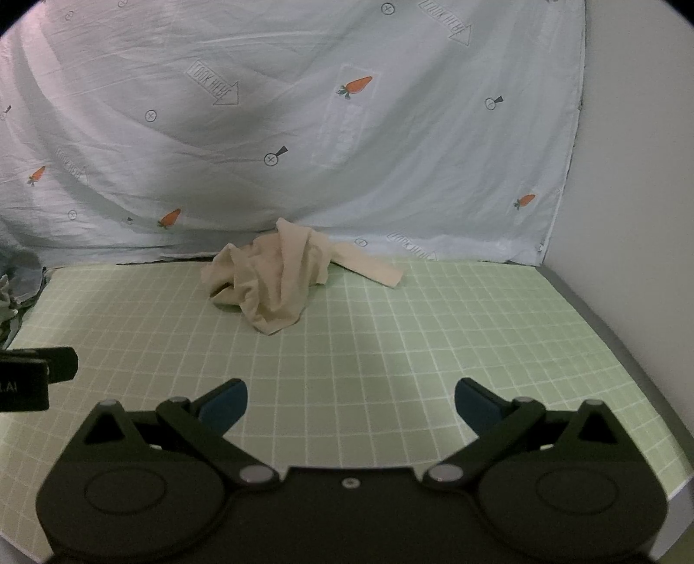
pixel (512, 196) camera range	25.7 in
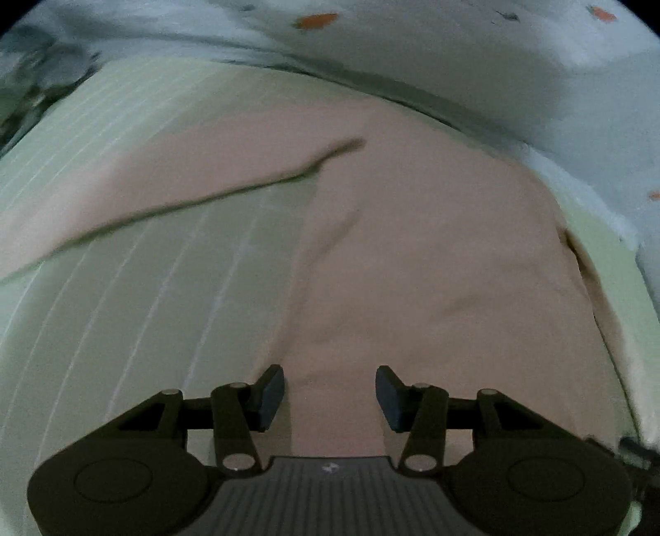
pixel (96, 286) camera range	7.1 in
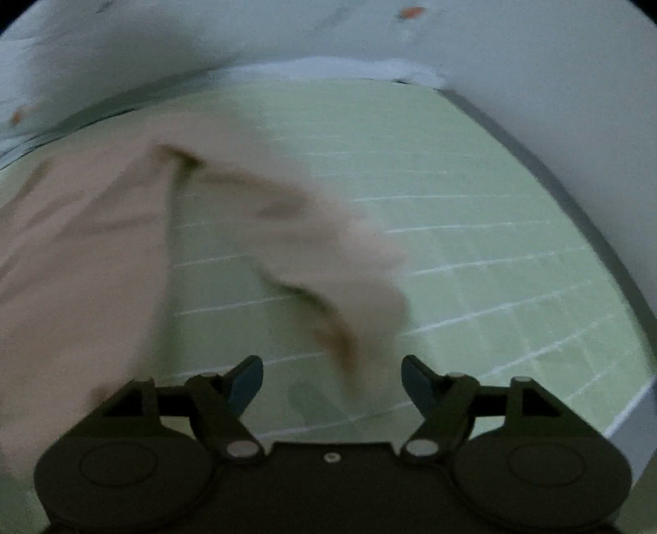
pixel (263, 403) camera range	6.9 in
